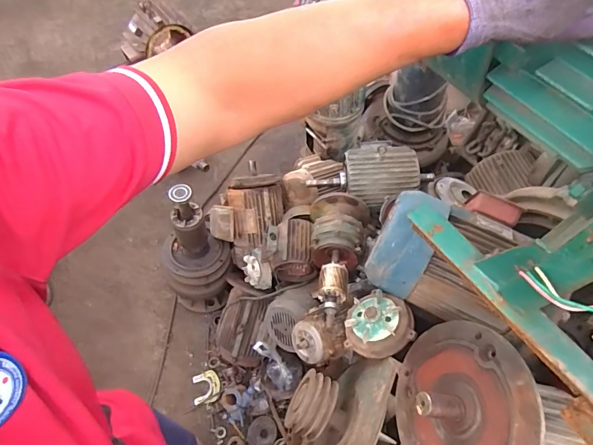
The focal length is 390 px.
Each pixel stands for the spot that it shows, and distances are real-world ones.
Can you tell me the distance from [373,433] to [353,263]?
46.6cm

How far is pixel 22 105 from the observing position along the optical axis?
0.238m

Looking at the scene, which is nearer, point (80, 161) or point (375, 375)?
point (80, 161)

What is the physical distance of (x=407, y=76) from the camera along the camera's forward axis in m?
1.410

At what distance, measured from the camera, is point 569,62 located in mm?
394

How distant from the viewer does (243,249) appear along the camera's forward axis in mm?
1335

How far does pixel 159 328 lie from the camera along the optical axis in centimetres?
149.4

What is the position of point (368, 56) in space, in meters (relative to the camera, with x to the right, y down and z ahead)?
(0.059, -0.136, 0.321)

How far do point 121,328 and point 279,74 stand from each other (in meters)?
1.475

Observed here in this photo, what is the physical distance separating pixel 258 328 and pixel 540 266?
95.1 cm

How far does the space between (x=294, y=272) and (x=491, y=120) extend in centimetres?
92.8

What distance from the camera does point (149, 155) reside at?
269 millimetres

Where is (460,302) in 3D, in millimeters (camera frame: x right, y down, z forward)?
(354, 172, 848)

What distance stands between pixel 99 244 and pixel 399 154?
1.350 meters

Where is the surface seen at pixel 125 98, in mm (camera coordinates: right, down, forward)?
(-114, -83, 262)

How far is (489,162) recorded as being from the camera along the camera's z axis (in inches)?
54.00

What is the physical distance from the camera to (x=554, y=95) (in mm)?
424

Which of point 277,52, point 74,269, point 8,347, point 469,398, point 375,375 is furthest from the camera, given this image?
point 74,269

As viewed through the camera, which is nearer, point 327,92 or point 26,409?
point 26,409

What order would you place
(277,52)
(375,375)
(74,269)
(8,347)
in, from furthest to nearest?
(74,269), (375,375), (277,52), (8,347)

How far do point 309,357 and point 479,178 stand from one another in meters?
0.901

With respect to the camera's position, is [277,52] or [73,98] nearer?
[73,98]

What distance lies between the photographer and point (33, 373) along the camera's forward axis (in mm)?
247
